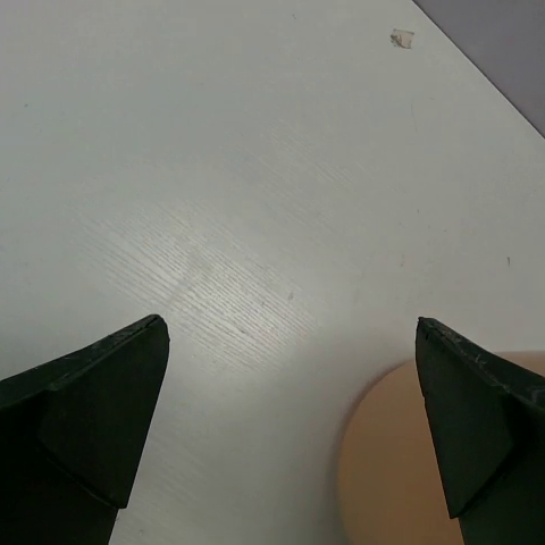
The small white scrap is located 433 mm from the end effector's fingertips.
